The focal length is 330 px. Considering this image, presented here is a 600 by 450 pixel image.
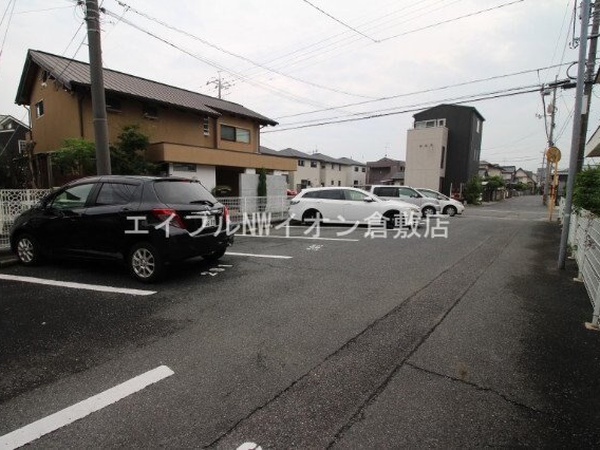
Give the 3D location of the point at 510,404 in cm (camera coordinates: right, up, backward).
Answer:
(148, -126, -239)

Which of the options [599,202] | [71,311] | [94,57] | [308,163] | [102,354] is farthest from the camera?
[308,163]

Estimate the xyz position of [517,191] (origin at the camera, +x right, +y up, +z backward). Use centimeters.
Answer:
(4359, 671, -6831)

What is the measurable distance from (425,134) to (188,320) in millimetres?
33561

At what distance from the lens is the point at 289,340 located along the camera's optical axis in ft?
10.7

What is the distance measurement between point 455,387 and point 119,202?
15.9 ft

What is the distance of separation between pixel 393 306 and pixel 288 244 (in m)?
4.44

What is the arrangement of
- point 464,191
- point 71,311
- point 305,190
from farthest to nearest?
point 464,191 → point 305,190 → point 71,311

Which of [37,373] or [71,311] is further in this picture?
[71,311]

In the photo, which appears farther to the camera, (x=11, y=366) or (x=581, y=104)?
(x=581, y=104)

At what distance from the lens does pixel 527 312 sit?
4114 mm

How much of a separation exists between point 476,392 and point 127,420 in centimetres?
246

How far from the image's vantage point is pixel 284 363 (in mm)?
2834

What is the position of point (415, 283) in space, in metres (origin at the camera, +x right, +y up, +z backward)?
(1.76, -0.90, -5.15)

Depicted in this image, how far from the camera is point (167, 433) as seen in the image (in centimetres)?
201

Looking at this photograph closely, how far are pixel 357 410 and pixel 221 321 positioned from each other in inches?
75.4

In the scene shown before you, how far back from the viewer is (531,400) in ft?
7.98

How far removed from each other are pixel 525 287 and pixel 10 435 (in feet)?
19.7

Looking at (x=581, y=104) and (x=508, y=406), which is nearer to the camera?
(x=508, y=406)

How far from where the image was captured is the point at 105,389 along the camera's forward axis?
245 centimetres

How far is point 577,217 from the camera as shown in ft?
23.5

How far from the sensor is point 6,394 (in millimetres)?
2395

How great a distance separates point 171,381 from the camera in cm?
256
